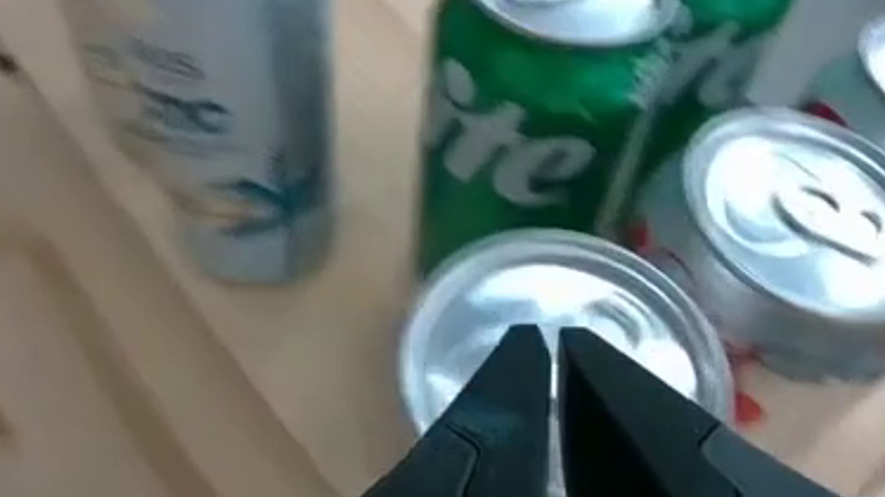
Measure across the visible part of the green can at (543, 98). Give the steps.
Physical size ≈ 5.7 cm
Edges: (430, 89), (651, 108)
Apparent size = √((651 - 430)² + (108 - 89)²) = 222 px
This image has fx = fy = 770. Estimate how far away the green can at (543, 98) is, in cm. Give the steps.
Distance = focal length × physical size / apparent size = 770 × 5.7 / 222 = 19.8 cm
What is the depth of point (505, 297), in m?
0.131
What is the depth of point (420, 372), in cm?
12.2
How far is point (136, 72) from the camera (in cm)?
19.6
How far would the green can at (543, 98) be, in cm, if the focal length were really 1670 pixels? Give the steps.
Distance = focal length × physical size / apparent size = 1670 × 5.7 / 222 = 42.9 cm
